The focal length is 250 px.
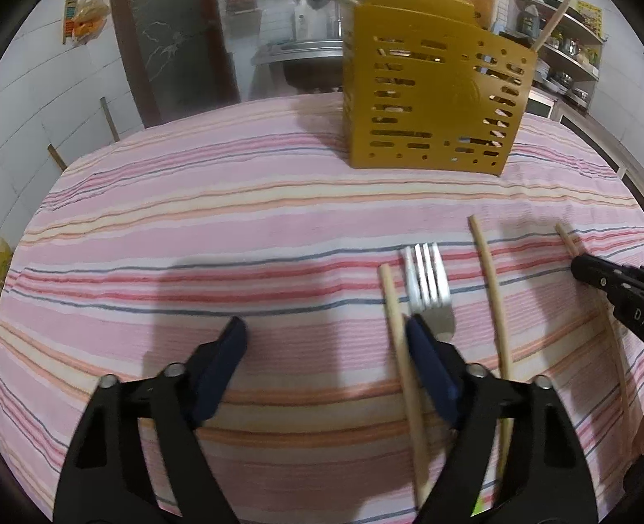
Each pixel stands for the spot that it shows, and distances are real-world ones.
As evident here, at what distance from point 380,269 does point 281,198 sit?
8.4 cm

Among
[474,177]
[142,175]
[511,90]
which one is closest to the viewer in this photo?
[511,90]

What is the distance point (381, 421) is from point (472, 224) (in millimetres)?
134

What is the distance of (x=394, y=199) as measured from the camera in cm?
16.6

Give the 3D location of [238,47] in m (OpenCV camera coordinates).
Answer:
(-0.445, -1.115, 0.922)

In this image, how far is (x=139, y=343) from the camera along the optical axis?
11.1 centimetres

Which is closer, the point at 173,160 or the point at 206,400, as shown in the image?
the point at 206,400

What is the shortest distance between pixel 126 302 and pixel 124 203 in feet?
0.376

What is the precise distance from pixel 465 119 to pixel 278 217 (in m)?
0.160

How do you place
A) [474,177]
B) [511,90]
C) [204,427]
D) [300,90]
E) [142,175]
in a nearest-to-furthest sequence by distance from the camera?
[204,427] → [511,90] → [474,177] → [142,175] → [300,90]

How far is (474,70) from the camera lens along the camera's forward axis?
11.6cm

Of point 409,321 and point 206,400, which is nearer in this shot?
point 206,400

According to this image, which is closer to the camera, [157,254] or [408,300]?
[408,300]

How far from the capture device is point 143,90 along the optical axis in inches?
38.02

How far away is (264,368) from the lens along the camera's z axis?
0.107 metres

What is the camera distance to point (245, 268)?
0.138 m

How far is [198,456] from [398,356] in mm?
91

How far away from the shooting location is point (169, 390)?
60 millimetres

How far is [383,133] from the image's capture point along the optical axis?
0.168 meters

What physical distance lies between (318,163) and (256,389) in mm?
165

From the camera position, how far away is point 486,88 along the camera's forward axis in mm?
125

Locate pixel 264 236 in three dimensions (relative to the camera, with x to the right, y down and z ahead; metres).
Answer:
(-0.034, -0.015, 0.150)

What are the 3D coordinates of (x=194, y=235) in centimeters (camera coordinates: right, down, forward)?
(-8.4, -1.7, 15.3)
